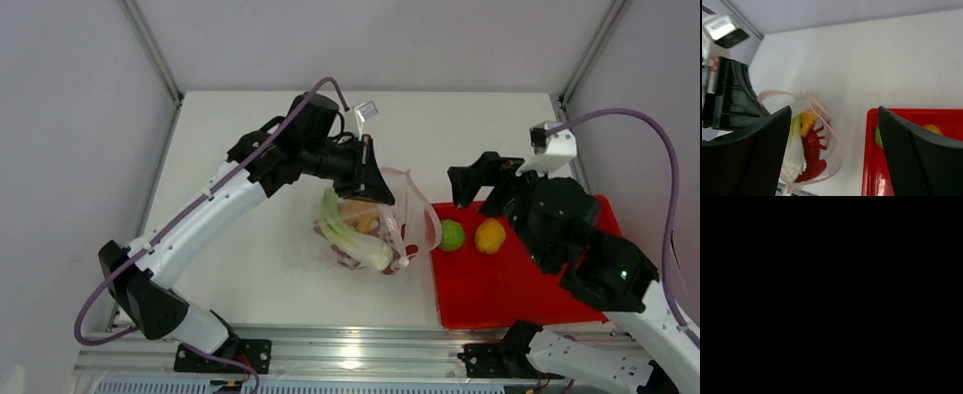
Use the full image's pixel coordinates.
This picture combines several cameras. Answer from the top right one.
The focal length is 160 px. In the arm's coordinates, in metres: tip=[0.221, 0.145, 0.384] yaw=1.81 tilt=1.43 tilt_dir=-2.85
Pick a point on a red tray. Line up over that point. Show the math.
Red tray: pixel (922, 115)
Going straight down, the gripper lands at: (880, 167)
Gap right in the image ≈ 0.132 m
Gap up in the image ≈ 0.114 m
Image right, in the arm's axes = (cos(yaw), sin(yaw)) = (cos(1.81), sin(1.81)) = (-0.237, 0.972)
Image up, in the arm's axes = (-sin(yaw), cos(yaw)) = (-0.972, -0.237)
Move = gap right · image right + gap up · image up = 0.132 · (-0.237, 0.972) + 0.114 · (-0.972, -0.237) = (-0.142, 0.101) m
Target = tip + move = (0.221, 0.145) + (-0.142, 0.101) = (0.079, 0.246) m
Distance to move = √((-0.142)² + 0.101²) = 0.174 m
Lined up before moving (within 0.02 m)? 0.174 ≥ 0.02, so no
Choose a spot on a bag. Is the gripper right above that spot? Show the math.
Bag: pixel (836, 163)
Going straight down, the gripper lands at: (880, 167)
Gap right in the image ≈ -0.131 m
Gap up in the image ≈ 0.017 m
Image right, in the arm's axes = (cos(yaw), sin(yaw)) = (cos(1.81), sin(1.81)) = (-0.237, 0.972)
Image up, in the arm's axes = (-sin(yaw), cos(yaw)) = (-0.972, -0.237)
Move = gap right · image right + gap up · image up = -0.131 · (-0.237, 0.972) + 0.017 · (-0.972, -0.237) = (0.015, -0.131) m
Target = tip + move = (0.221, 0.145) + (0.015, -0.131) = (0.236, 0.014) m
Distance to move = √(0.015² + (-0.131)²) = 0.132 m
Lined up (within 0.02 m)? 0.132 ≥ 0.02, so no
